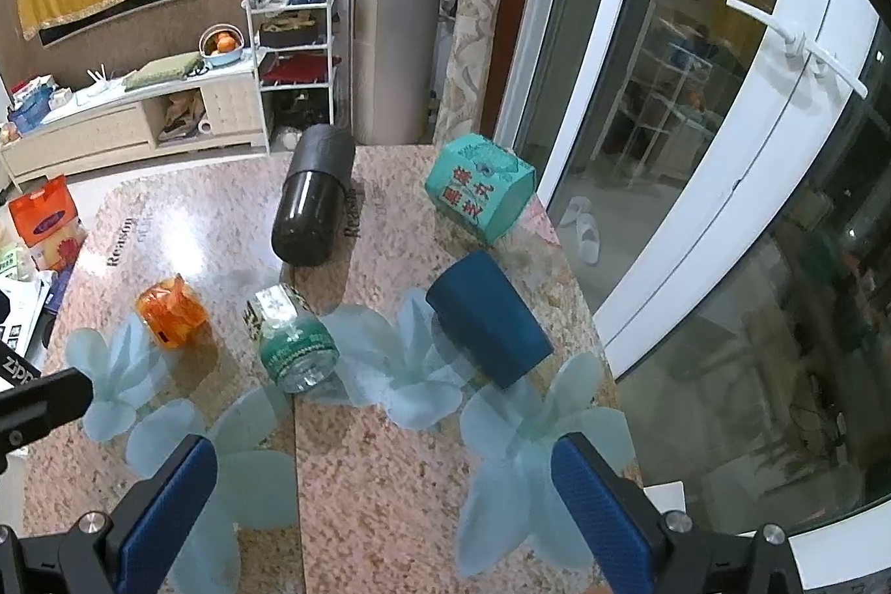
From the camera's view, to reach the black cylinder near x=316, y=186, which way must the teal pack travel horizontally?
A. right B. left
B
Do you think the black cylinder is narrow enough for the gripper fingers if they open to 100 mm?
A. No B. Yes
B
